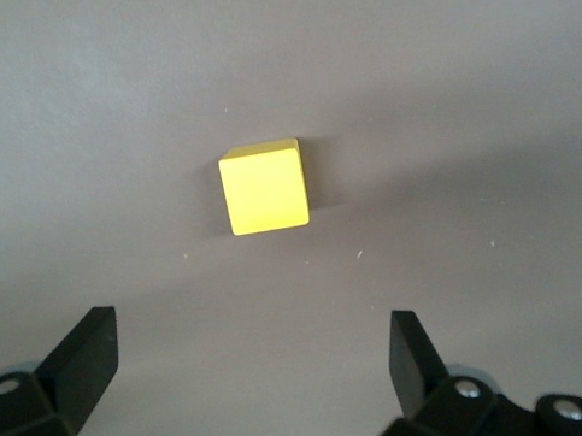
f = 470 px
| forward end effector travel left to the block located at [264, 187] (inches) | 5.1 |
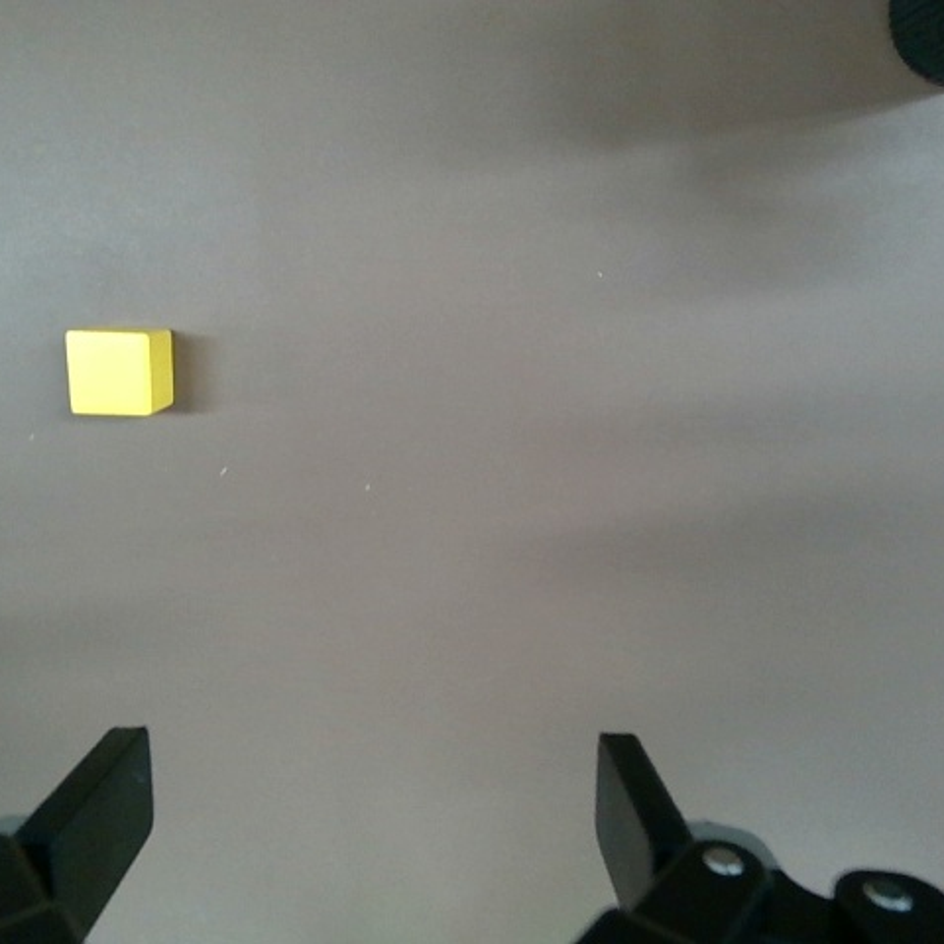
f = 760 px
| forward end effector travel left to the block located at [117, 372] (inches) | 12.1 |
